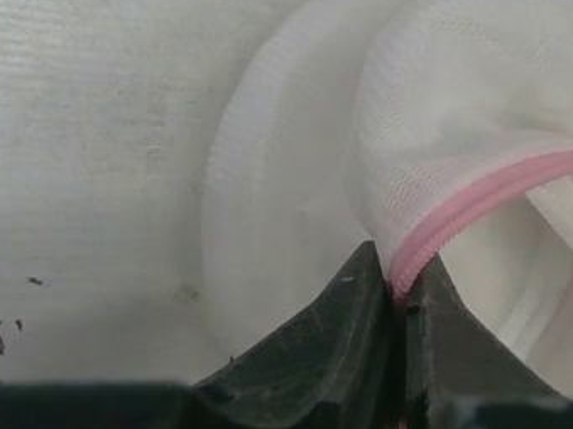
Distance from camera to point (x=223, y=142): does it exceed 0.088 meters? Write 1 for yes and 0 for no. 1
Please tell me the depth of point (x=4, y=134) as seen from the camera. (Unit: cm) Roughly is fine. 20
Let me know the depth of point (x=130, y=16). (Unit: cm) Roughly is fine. 21
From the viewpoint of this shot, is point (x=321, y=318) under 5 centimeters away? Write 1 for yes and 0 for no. 0
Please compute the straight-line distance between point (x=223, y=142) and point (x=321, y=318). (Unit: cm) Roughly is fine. 12
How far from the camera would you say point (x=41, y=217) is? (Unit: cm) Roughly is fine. 21
